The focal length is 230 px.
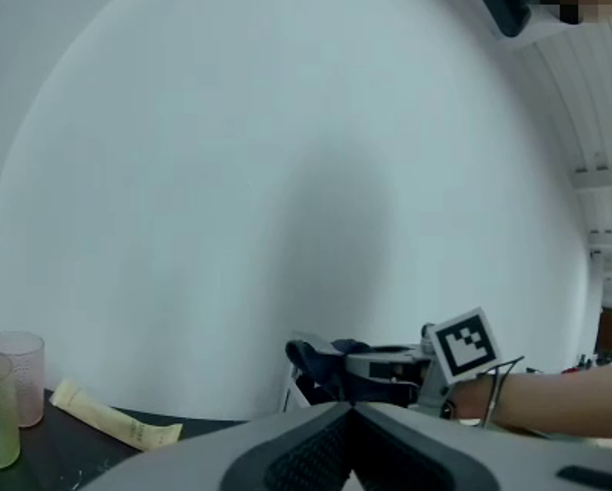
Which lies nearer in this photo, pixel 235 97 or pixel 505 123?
pixel 235 97

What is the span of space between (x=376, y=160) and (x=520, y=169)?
890mm

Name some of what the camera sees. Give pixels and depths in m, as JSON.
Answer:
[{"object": "faucet", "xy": [309, 358], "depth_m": 0.282}]

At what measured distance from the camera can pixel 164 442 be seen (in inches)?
7.91

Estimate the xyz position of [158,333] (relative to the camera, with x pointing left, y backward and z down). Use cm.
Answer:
(22.4, -30.9, 12.2)

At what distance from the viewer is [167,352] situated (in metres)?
0.31

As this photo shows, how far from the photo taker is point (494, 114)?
728 millimetres

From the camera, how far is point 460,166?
59.0 centimetres

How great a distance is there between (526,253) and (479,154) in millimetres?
540

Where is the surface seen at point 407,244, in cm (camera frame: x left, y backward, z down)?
(-22.3, -48.5, -0.6)

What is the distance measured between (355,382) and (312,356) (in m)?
0.07

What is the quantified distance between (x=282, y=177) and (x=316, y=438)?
0.38 m

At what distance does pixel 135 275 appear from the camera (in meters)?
0.31

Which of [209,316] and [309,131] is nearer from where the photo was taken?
[209,316]

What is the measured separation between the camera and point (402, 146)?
1.656 feet

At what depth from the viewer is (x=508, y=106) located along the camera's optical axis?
80.6 cm

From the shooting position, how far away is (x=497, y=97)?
76.9cm

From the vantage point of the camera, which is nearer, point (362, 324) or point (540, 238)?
point (362, 324)
